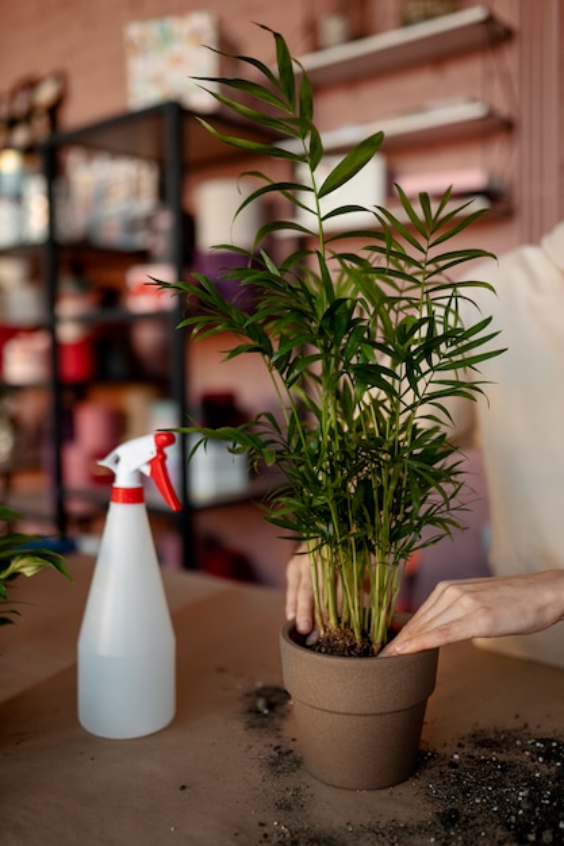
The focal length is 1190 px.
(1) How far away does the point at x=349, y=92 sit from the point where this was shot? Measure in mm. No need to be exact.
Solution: 2685 mm
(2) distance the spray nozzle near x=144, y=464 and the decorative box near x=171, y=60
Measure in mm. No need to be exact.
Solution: 2091 mm
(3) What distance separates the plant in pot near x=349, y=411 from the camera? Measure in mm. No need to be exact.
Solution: 1034 mm
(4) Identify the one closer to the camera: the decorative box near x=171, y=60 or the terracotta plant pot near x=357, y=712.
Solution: the terracotta plant pot
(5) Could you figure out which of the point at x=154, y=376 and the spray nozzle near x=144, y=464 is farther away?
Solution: the point at x=154, y=376
